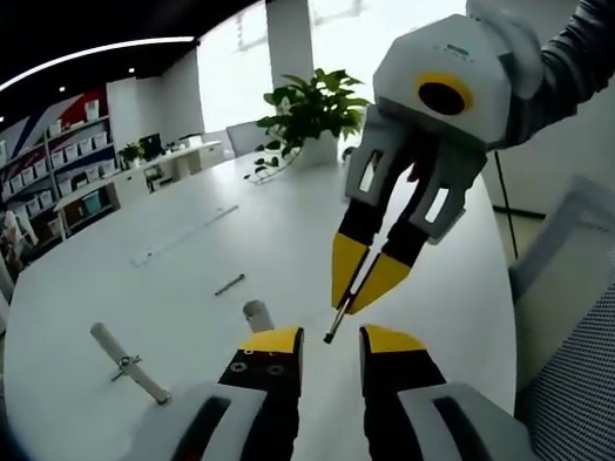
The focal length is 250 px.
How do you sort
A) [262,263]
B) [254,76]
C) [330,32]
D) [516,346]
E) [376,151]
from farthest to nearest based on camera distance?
1. [254,76]
2. [330,32]
3. [262,263]
4. [516,346]
5. [376,151]

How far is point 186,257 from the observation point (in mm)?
413

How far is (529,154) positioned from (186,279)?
8.397 feet

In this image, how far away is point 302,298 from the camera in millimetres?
293

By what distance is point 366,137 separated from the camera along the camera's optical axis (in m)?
0.143

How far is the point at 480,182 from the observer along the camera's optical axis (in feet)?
1.857

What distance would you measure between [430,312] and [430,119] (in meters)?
0.207

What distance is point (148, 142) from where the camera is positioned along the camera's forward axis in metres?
2.963

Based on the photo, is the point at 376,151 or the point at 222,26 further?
the point at 222,26

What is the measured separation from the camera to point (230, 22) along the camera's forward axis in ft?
9.224

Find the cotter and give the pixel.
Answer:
(336, 320)

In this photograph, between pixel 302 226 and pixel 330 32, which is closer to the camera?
pixel 302 226

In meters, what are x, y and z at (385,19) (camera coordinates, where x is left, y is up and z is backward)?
(-0.751, 2.149, -1.749)

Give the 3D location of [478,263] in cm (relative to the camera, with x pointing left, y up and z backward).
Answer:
(-23.8, -4.9, -28.8)

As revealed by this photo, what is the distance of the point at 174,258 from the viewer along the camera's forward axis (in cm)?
41.4

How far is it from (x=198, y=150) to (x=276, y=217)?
10.041 ft

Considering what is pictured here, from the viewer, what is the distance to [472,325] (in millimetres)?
203

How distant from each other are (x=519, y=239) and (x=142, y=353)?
2210 mm
